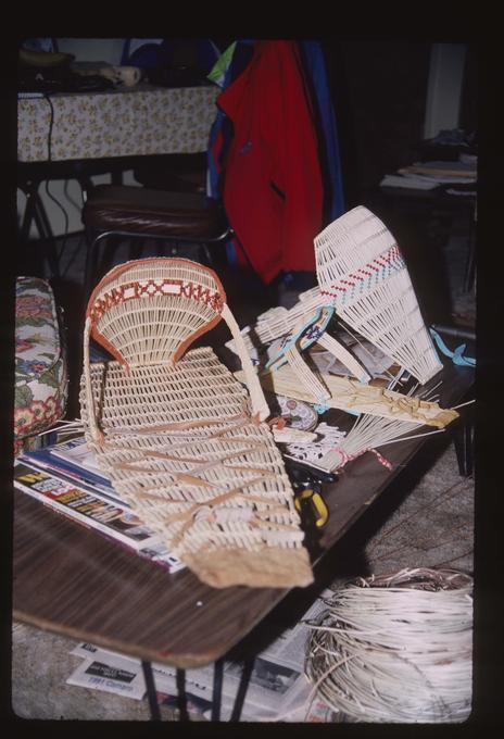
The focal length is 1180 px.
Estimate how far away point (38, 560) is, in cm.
224.8
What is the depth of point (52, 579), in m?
2.197
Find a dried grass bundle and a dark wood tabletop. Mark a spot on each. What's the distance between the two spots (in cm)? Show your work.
Dried grass bundle: at (397, 649), depth ≈ 242.4 cm
Dark wood tabletop: at (162, 598), depth ≈ 215.2 cm
Gap in the image plane ≈ 48.9 cm
Depth gap = 242.4 - 215.2 = 27.2 cm
Straight-line distance = sqrt(gap in the image plane^2 + depth gap^2) = sqrt(48.9^2 + 27.2^2) = 56.0 cm
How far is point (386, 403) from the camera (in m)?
2.882
